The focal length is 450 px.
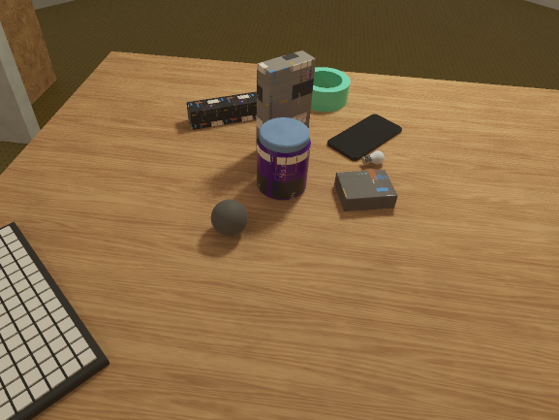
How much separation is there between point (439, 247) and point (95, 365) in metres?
0.509

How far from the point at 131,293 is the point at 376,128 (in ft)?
1.869

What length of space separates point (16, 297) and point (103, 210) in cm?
18.9

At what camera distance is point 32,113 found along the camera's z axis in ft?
6.521

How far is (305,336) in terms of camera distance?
1.959 feet

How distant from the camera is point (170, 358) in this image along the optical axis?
1.858 feet

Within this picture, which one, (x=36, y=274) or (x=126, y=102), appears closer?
(x=36, y=274)

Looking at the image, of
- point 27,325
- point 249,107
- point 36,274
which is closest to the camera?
point 27,325

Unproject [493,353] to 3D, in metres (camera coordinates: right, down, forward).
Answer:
(0.268, 0.178, 0.594)

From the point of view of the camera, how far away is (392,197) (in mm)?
751

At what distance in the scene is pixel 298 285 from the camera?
0.651m

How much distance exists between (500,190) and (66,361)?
2.388ft

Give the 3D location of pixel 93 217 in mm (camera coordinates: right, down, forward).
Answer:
(-300, 11, 724)

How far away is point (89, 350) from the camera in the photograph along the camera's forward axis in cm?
55.0

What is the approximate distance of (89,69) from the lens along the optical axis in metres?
2.550

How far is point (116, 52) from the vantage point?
1131 mm

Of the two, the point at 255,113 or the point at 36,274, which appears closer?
the point at 36,274
